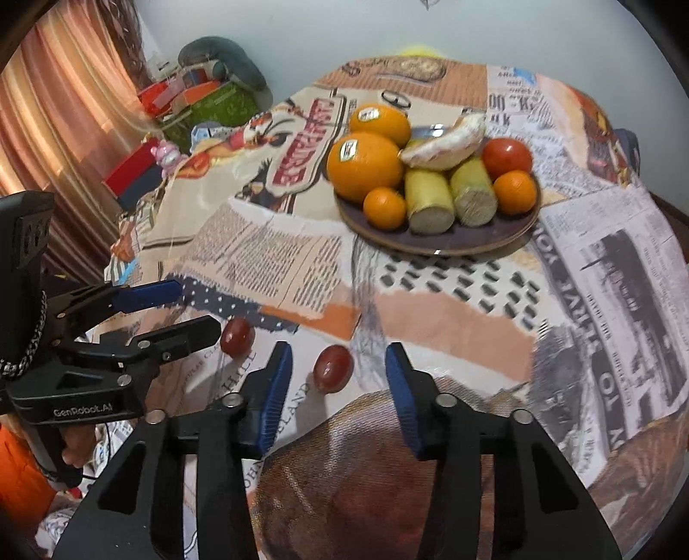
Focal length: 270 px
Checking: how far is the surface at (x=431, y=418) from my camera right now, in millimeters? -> roughly 72 mm
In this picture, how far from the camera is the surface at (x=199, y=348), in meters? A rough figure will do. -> roughly 0.13 m
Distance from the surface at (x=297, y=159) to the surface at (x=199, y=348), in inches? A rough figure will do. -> roughly 10 in
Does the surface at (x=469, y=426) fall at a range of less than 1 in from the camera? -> no
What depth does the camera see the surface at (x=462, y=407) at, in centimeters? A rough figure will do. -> roughly 7 cm
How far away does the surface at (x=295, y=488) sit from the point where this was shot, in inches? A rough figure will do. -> roughly 4 in
